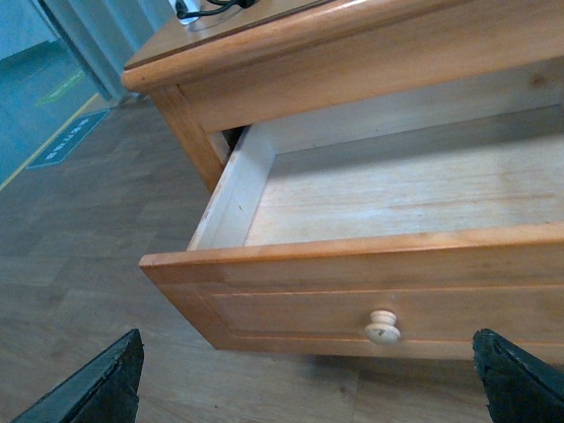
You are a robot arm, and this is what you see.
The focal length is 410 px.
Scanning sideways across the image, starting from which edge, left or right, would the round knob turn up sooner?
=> right
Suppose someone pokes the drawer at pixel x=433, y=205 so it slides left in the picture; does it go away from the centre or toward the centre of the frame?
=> toward the centre
